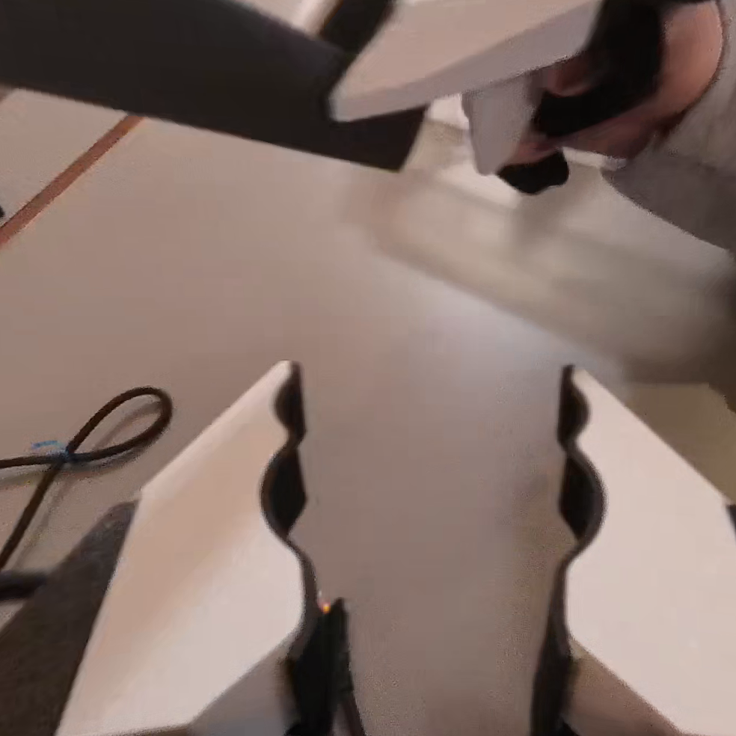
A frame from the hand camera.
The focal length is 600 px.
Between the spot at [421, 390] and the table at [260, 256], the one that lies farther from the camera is the table at [260, 256].
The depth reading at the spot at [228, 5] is 105 millimetres.
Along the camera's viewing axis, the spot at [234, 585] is 77 millimetres out.
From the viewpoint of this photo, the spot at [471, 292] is 324 millimetres away.
